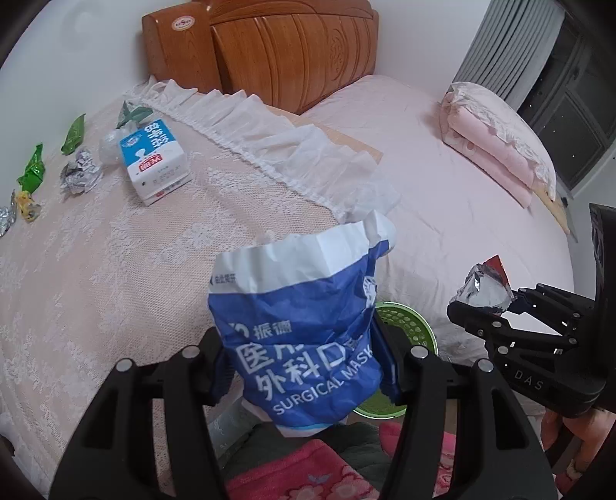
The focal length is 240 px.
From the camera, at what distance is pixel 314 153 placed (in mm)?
251

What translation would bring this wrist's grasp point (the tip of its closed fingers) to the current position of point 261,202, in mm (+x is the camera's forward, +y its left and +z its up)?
(98, 41, 82)

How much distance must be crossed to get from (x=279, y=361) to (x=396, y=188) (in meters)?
0.752

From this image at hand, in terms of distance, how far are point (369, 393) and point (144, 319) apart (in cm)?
18.3

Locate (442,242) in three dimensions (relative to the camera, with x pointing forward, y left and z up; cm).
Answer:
(64.2, -42.8, 2.6)

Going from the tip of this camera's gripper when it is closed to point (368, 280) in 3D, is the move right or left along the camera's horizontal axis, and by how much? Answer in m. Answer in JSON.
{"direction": "right", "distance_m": 0.024}

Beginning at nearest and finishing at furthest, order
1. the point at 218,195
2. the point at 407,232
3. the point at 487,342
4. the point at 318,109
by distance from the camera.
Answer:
the point at 487,342 < the point at 218,195 < the point at 407,232 < the point at 318,109

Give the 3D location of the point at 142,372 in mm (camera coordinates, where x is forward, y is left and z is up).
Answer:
(66, 61, -46)

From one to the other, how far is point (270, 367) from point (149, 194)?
22.2 cm

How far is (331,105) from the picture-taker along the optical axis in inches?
35.54

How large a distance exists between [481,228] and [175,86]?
40.28 inches

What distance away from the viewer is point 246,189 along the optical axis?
0.769ft

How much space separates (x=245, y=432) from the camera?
456mm

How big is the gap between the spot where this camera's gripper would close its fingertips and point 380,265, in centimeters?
49.6

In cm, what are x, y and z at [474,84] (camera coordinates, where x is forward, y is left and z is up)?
(79.7, -94.5, 91.9)

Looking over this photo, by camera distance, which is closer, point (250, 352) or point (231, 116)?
point (250, 352)

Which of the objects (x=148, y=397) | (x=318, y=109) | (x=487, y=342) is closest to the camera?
(x=148, y=397)

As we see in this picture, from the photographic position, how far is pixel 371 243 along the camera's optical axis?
0.090 metres

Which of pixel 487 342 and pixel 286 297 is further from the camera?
pixel 487 342

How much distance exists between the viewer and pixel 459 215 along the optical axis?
28.17 inches

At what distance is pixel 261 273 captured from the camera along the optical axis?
7.4 cm

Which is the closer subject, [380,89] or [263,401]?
[263,401]

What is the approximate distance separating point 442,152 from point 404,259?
0.669m

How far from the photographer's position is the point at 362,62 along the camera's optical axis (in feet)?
3.281

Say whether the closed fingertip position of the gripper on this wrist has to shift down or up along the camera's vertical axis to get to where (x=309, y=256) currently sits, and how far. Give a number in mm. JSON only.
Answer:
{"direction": "up", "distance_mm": 33}

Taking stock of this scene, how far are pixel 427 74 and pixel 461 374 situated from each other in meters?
1.814

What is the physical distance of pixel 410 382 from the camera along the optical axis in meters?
0.067
